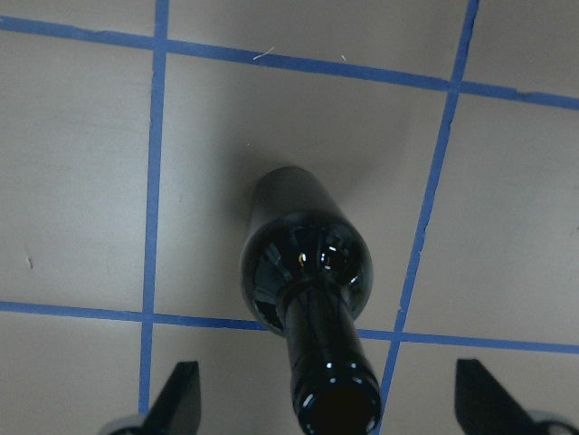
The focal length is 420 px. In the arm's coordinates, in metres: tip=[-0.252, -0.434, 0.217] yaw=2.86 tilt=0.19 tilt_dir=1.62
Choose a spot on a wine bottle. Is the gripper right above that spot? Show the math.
Wine bottle: at (306, 265)
Where the gripper would land: (324, 369)
Offset right in the picture ≈ -0.002 m
Offset up in the picture ≈ 0.023 m
Picture right, in the arm's axes = (cos(yaw), sin(yaw)) = (cos(2.86), sin(2.86)) = (-0.961, 0.278)
Picture up, in the arm's axes = (-sin(yaw), cos(yaw)) = (-0.278, -0.961)
Move = offset right × picture right + offset up × picture up = -0.002 × (-0.961, 0.278) + 0.023 × (-0.278, -0.961) = (-0.004, -0.023) m
Goal = tip + move = (-0.252, -0.434) + (-0.004, -0.023) = (-0.256, -0.457) m
Length of the move = √((-0.004)² + (-0.023)²) = 0.023 m
Lined up (within 0.02 m)? 0.023 ≥ 0.02, so no
